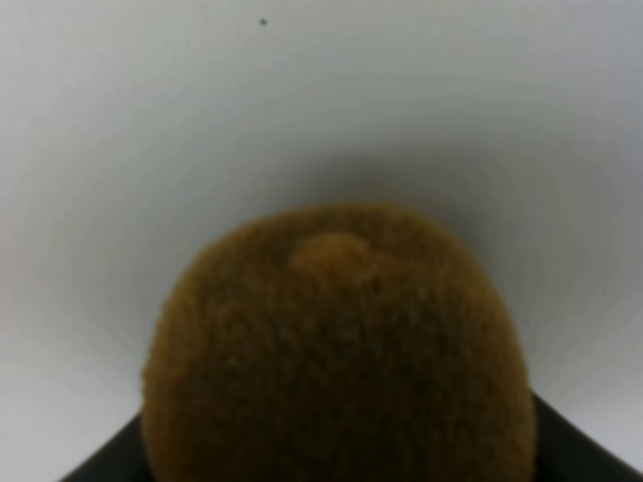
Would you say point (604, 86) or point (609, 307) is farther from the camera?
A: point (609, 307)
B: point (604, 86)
A: point (609, 307)
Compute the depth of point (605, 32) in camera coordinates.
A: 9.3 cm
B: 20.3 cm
A: 9.3 cm
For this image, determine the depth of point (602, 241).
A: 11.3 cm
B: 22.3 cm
A: 11.3 cm
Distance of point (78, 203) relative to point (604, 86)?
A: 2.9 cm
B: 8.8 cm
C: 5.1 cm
B: 8.8 cm
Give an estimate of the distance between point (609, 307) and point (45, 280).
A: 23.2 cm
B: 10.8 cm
B: 10.8 cm
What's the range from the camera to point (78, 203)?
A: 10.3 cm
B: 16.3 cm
A: 10.3 cm
